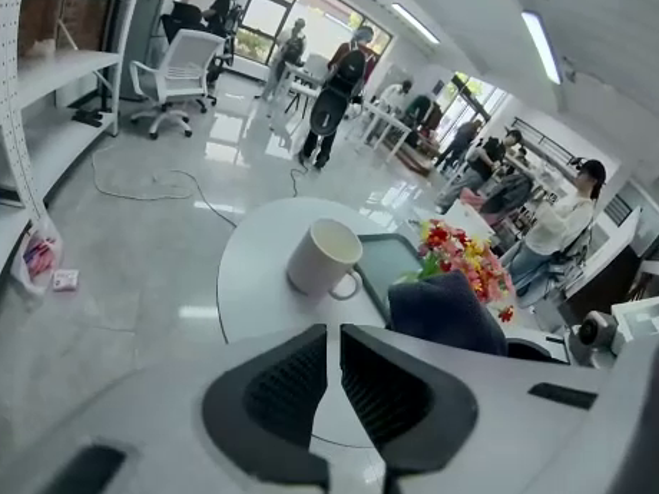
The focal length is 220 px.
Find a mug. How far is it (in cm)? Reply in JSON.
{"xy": [327, 258], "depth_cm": 26.9}
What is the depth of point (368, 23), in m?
3.675
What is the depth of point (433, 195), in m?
3.746
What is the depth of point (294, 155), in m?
2.217
